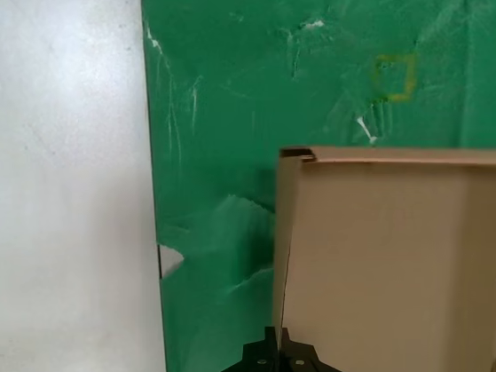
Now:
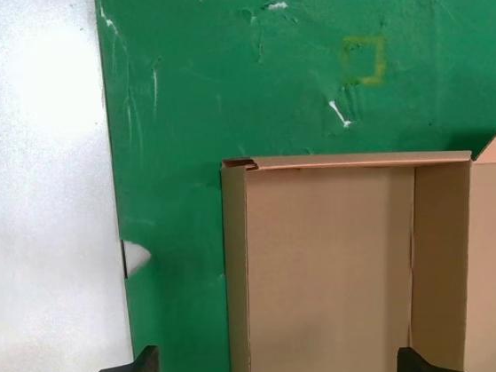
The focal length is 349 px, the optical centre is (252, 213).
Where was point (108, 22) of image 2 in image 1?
[154, 43]
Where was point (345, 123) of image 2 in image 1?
[371, 139]
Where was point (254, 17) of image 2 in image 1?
[291, 36]
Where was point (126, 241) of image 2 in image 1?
[162, 246]
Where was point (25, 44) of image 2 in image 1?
[78, 64]
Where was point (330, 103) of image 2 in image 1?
[358, 119]
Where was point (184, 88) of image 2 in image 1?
[221, 105]
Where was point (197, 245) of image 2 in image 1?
[226, 251]
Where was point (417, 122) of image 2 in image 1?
[442, 139]
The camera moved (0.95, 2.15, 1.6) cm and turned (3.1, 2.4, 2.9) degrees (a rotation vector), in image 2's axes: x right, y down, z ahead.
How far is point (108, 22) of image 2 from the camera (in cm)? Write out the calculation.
In image 1: (154, 43)
Lens distortion: small
Corrected for the turn = (154, 43) rotated by (-3.1, -2.4, -2.9) degrees = (133, 69)
Shift in y = 69 - 22 = 47 px
Pixels from centre = 69 - 213 = -144 px
Depth = (focal length × move down - pixels from centre × move ahead) / shift = (349 × 2.15 - (-144) × 1.6) / 47 = (750.35 - (-230.4)) / 47 = 980.75 / 47 = 20.9 cm
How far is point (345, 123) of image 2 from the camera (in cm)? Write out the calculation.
In image 1: (371, 139)
Lens distortion: small
Corrected for the turn = (371, 139) rotated by (-3.1, -2.4, -2.9) degrees = (350, 154)
Shift in y = 154 - 123 = 31 px
Pixels from centre = 154 - 213 = -59 px
Depth = (focal length × move down - pixels from centre × move ahead) / shift = (349 × 2.15 - (-59) × 1.6) / 31 = (750.35 - (-94.4)) / 31 = 844.75 / 31 = 27.2 cm
